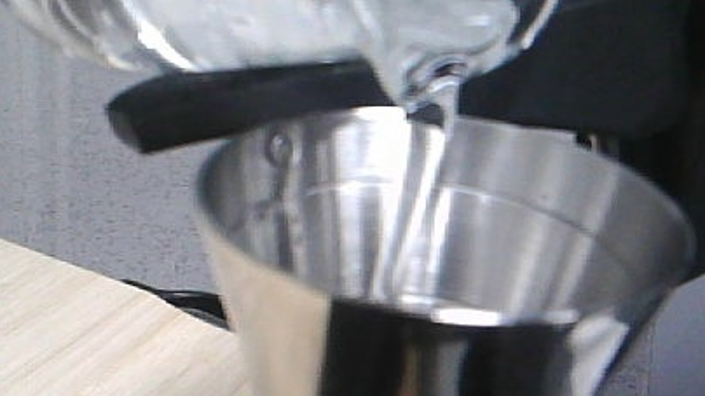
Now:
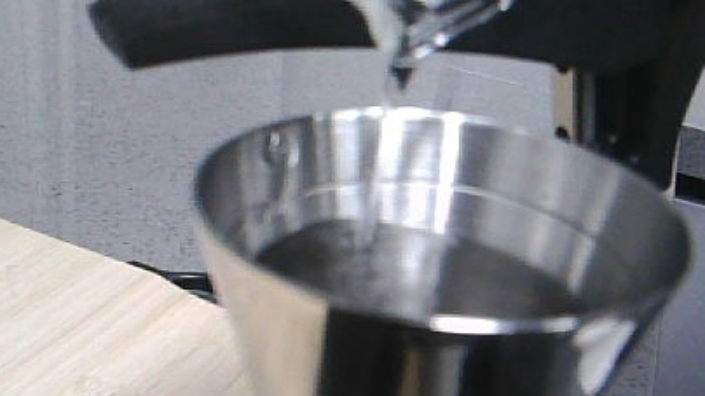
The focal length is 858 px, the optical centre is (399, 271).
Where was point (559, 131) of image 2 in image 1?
hidden
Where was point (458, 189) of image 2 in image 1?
moved
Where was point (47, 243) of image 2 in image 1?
[42, 261]
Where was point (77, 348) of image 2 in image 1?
[71, 366]
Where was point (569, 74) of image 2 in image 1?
moved
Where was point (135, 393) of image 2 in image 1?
out of view
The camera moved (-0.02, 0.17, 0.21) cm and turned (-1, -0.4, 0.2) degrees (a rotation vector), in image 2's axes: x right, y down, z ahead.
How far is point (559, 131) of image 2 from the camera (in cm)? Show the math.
Same point in image 1: hidden, so can't triangulate
Estimated depth ~ 16.5 cm
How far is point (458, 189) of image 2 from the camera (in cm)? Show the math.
Same point in image 1: it moved, so can't triangulate
Estimated depth ~ 9.9 cm
